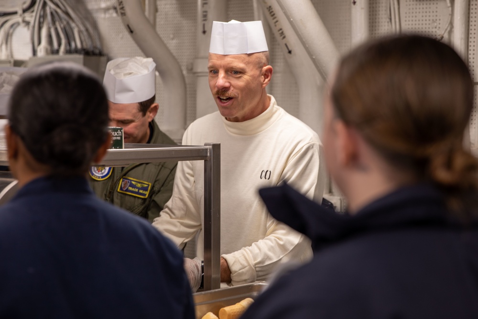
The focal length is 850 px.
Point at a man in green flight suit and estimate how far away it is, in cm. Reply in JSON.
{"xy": [136, 128], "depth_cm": 292.0}
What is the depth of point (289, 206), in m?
1.585
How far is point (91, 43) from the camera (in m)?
3.959
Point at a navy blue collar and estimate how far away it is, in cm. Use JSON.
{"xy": [363, 220], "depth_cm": 144.4}
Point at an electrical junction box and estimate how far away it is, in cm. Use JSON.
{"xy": [77, 59], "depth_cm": 379.3}
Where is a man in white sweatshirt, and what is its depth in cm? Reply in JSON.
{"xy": [244, 162], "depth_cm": 266.0}
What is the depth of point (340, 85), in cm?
148.4
